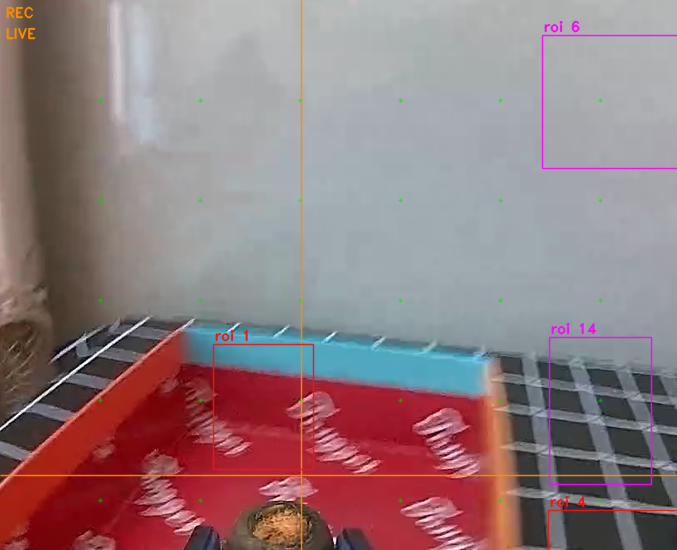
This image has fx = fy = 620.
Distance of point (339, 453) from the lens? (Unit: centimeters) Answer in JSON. {"estimate_cm": 32}
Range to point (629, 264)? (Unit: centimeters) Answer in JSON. {"estimate_cm": 49}
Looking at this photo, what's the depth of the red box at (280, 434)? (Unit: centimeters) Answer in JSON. {"estimate_cm": 34}
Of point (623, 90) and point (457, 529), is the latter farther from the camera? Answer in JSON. {"estimate": false}
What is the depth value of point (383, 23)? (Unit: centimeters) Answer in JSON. {"estimate_cm": 48}
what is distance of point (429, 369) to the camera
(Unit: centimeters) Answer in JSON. {"estimate_cm": 32}
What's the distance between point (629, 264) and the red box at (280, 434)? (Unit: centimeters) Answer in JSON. {"estimate_cm": 33}
